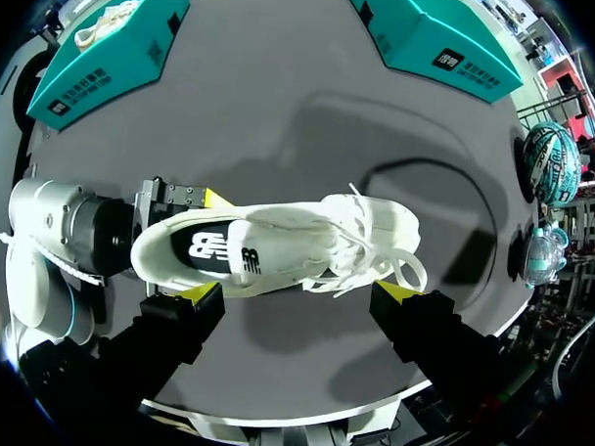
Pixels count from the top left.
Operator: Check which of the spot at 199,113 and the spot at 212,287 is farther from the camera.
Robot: The spot at 199,113.
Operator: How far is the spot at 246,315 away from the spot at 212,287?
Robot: Approx. 0.168m.
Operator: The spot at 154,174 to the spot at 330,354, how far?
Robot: Approx. 0.358m.
